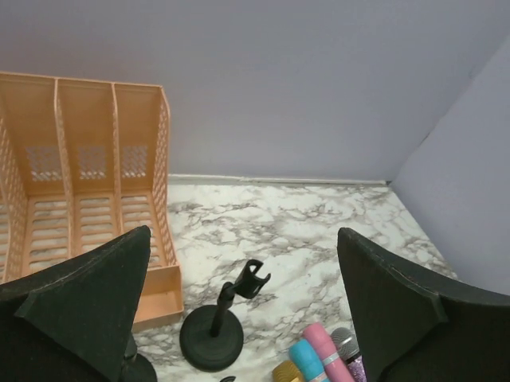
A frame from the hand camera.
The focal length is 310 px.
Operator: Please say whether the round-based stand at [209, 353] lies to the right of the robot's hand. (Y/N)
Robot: N
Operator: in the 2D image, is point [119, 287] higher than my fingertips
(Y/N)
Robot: N
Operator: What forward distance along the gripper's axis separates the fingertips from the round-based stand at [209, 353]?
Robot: about 4.7 cm
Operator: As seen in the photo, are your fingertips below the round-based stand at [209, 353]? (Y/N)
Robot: N
